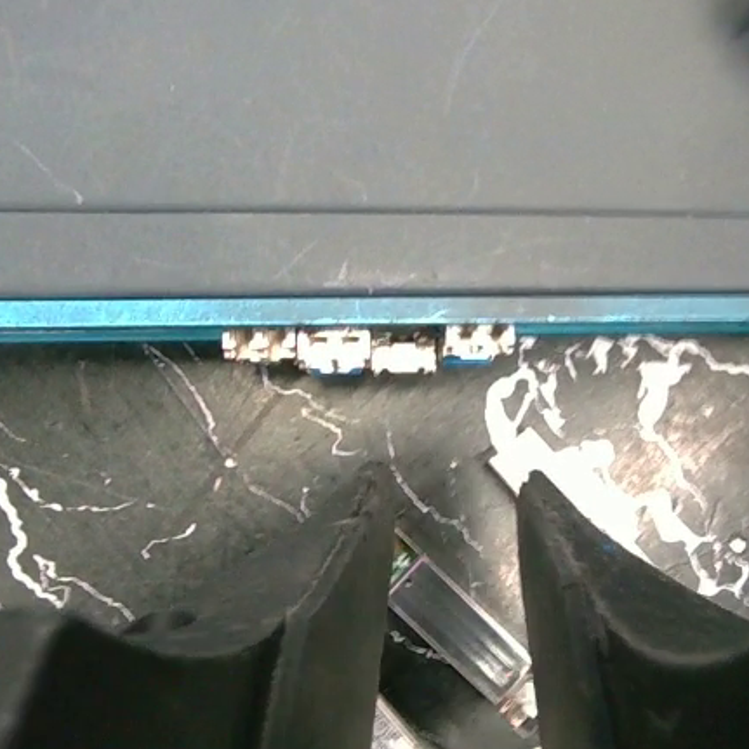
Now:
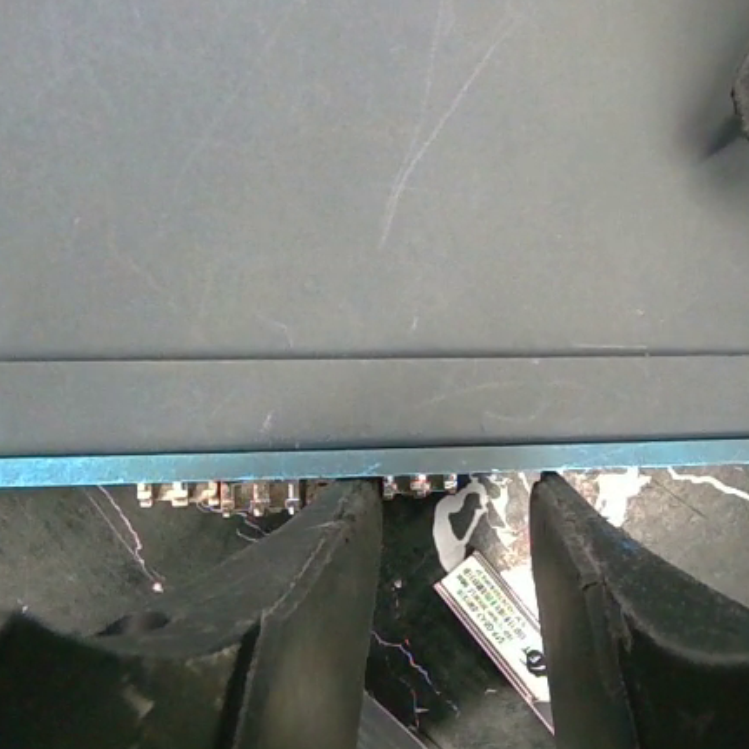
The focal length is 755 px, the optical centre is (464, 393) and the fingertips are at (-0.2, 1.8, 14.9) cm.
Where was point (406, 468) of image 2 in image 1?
[470, 315]
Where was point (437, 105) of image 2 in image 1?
out of view
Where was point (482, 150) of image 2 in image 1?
[536, 25]
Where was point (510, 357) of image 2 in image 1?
[563, 215]
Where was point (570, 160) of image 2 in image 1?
[614, 38]
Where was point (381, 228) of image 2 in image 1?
[445, 97]
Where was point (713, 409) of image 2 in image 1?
out of view
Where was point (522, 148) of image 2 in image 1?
[572, 23]
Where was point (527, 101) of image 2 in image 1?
out of view
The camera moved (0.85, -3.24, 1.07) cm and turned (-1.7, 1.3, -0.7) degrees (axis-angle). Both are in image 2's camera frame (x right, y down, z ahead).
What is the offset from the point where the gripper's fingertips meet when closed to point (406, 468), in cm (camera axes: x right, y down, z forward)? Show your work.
Same point in image 1: (470, 315)
Lens distortion: small
Without the rotation = (470, 315) rotated by (1.7, -1.3, 0.7) degrees = (454, 292)
Shift in y = 292 − 468 = -176 px
Pixels from centre = 292 − 393 = -101 px
Depth = (focal length × move down − pixels from centre × move ahead) ÷ shift = (755 × (-3.24) − (-101) × 1.07) ÷ (-176) = (-2446.2 − (-108.07)) ÷ (-176) = -2338.13 ÷ (-176) = 13.3 cm
Right of the camera = (x − centre x) × depth ÷ focal length = (406 − 464) × 13.3 ÷ 755 = -1.0 cm
Down from the camera = (y − centre y) × depth ÷ focal length = (468 − 393) × 13.3 ÷ 755 = 1.3 cm
From the fingertips = (right, down, depth) − fingertips = (-1.0, 1.3, 13.3) − (-0.2, 1.8, 14.9) = (-0.8, -0.5, -1.6) cm
Between the fingers? maybe
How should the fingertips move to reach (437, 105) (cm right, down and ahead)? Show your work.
Same point in image 1: out of view, so can't triangulate
Depth ≈ 13.4 cm
Right of the camera = (x − centre x) × depth ÷ focal length = (437 − 464) × 13.4 ÷ 755 = -0.5 cm
Down from the camera = (y − centre y) × depth ÷ focal length = (105 − 393) × 13.4 ÷ 755 = -5.1 cm
From the fingertips = (right, down, depth) − fingertips = (-0.5, -5.1, 13.4) − (-0.2, 1.8, 14.9) = (-0.3, -6.9, -1.5) cm
Between the fingers? no
